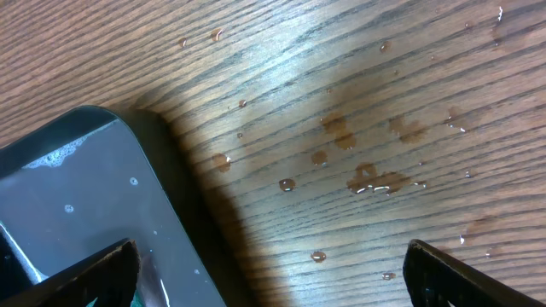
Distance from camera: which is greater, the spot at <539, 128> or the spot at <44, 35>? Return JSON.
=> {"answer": "spot at <44, 35>"}
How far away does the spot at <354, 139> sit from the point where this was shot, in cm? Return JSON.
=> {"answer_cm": 16.0}
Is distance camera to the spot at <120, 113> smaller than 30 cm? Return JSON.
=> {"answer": true}
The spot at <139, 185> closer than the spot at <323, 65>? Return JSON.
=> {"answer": false}
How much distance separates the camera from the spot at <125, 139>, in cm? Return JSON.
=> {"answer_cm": 17.7}
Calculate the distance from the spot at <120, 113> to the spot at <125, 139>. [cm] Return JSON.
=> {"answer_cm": 4.2}
